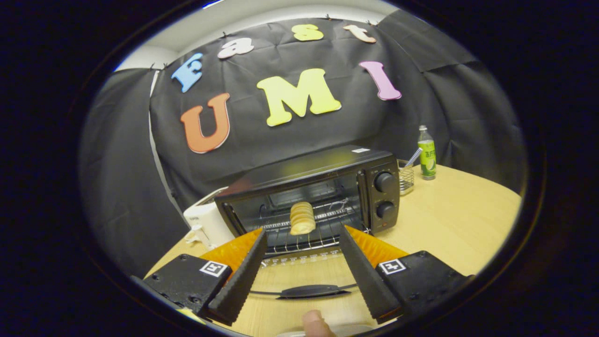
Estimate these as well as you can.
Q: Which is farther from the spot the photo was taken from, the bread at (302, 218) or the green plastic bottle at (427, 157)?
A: the green plastic bottle
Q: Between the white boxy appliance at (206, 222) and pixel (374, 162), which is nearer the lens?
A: pixel (374, 162)
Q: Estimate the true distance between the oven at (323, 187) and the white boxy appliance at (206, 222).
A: approximately 12.6 inches
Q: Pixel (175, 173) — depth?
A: approximately 24.8 inches
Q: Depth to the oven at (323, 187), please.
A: approximately 16.9 inches
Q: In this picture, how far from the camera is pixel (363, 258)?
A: approximately 3.3 inches
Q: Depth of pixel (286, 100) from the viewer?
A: approximately 24.3 inches
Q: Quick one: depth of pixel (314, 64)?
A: approximately 23.6 inches
